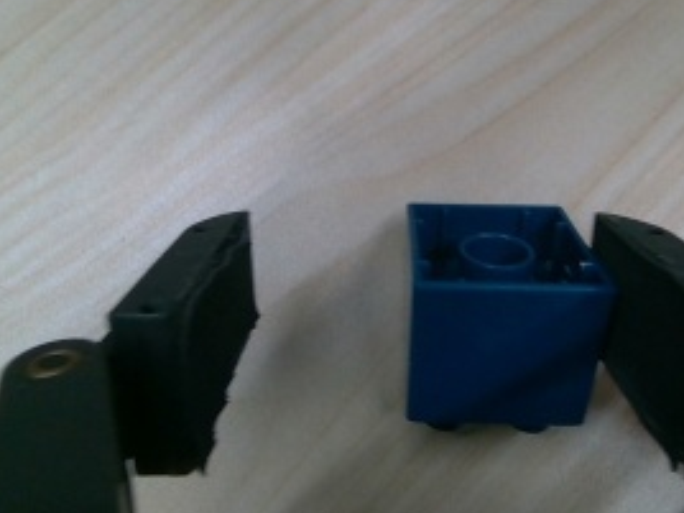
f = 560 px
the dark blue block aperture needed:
1 inch
